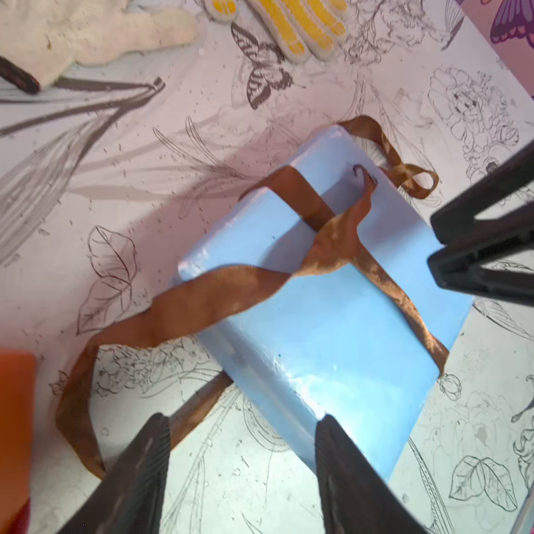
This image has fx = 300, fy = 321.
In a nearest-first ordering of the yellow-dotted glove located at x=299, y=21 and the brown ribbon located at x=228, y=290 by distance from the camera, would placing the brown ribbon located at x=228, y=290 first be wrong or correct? correct
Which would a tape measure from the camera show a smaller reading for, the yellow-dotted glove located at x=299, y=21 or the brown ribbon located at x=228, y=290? the brown ribbon
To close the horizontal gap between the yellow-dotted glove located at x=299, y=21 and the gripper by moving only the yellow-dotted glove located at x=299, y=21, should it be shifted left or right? left
